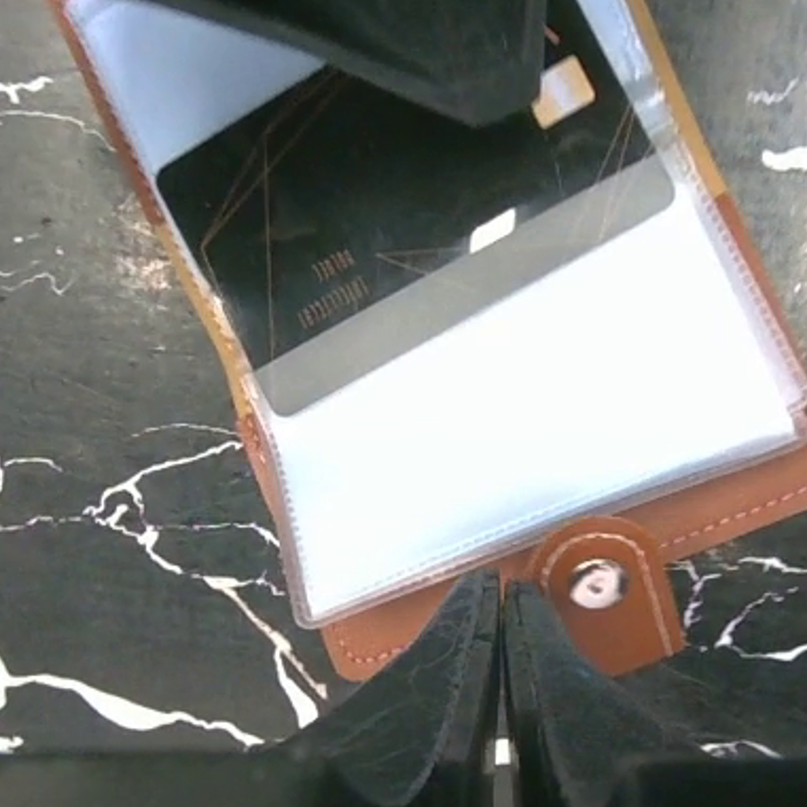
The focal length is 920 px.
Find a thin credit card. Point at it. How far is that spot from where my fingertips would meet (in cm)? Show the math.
Where the fingertips would meet: at (496, 598), depth ≈ 14.9 cm
Thin credit card: at (344, 193), depth ≈ 17.0 cm
Ahead = object depth - fingertip depth = 17.0 - 14.9 = 2.1 cm
Right of the fingertips ≈ -2.9 cm
Down from the fingertips ≈ -7.3 cm
Distance = √(ahead² + right² + down²) = √(2.1² + (-2.9)² + (-7.3)²) = 8.1 cm
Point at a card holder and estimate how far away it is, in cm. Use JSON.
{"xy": [604, 407], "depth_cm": 15.8}
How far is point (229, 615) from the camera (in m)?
0.20
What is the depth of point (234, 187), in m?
0.17
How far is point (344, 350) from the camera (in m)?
0.17
